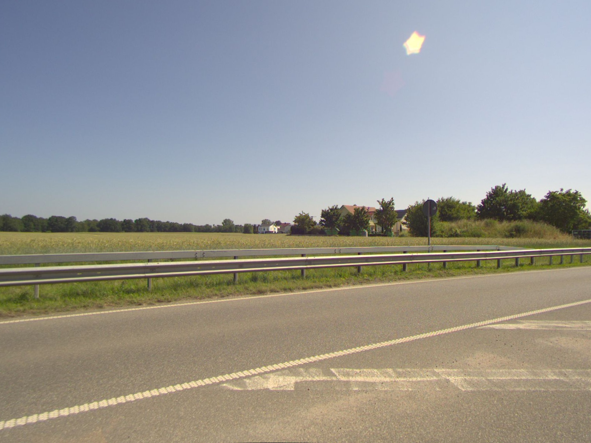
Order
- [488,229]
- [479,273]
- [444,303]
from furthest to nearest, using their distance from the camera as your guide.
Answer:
[488,229] > [479,273] > [444,303]

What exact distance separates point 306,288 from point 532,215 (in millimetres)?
68651

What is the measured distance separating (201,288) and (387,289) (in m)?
4.15

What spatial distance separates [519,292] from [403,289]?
249 cm

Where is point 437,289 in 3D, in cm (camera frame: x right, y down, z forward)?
(327, 151, 859)

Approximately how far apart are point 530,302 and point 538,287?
2420mm

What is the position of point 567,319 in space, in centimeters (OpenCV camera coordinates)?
(438, 153, 610)

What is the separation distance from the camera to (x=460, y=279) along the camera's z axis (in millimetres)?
10259

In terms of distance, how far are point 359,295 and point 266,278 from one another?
2414 millimetres

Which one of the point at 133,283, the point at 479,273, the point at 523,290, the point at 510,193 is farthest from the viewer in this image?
the point at 510,193

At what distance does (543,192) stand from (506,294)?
2359 inches

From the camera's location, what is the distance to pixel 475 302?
7.22 metres

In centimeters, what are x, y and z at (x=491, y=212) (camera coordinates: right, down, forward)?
(3635, -163, 6963)

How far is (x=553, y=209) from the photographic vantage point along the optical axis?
5682 cm

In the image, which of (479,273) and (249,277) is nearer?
(249,277)

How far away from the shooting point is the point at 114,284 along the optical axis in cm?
777

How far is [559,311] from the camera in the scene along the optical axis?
21.7ft

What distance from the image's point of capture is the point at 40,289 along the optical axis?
7.08m

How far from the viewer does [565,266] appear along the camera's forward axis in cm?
1461

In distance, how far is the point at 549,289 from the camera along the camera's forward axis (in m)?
8.97

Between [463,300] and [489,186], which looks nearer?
[463,300]

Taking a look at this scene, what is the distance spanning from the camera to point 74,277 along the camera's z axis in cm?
655
